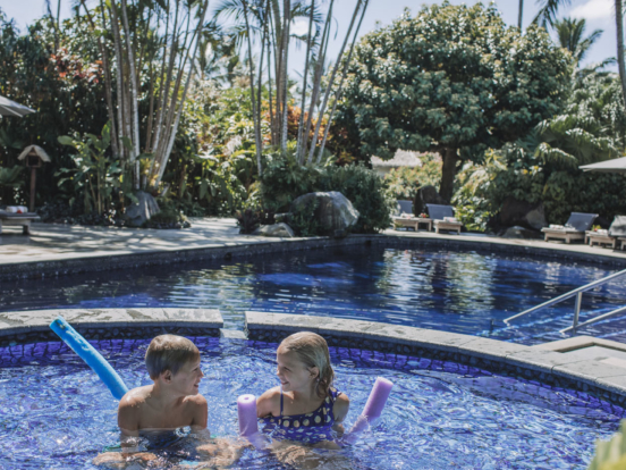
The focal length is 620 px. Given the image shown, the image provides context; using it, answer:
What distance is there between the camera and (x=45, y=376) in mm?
5018

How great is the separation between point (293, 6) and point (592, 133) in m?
11.0

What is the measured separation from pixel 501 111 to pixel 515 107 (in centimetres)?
50

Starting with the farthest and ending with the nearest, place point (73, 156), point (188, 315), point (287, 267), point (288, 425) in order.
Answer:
point (73, 156), point (287, 267), point (188, 315), point (288, 425)

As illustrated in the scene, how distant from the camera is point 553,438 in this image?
4.37 metres

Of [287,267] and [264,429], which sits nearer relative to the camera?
[264,429]

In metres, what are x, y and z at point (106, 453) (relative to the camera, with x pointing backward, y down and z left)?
(-3.41, 1.21, 1.14)

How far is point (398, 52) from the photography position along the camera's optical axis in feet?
82.5

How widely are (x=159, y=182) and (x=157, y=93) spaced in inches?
132

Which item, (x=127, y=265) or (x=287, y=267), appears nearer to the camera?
(x=127, y=265)

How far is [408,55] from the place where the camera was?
24.5 meters

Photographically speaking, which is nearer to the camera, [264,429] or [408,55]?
[264,429]

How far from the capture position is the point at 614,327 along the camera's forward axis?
809 cm

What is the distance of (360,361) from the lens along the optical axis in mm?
5786

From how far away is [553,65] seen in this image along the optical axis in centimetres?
2383

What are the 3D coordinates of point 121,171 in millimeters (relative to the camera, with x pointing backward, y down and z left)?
(-15345, -1557, 4727)

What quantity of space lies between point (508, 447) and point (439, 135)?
20998mm

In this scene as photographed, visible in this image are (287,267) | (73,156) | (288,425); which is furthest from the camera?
(73,156)

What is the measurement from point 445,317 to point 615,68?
45614 millimetres

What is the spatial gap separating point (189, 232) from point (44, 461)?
37.3 ft

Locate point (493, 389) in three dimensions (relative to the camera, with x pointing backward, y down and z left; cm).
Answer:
(-518, 128, -150)

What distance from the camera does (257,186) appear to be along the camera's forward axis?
1794 cm

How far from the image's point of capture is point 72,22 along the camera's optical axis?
19.1 metres
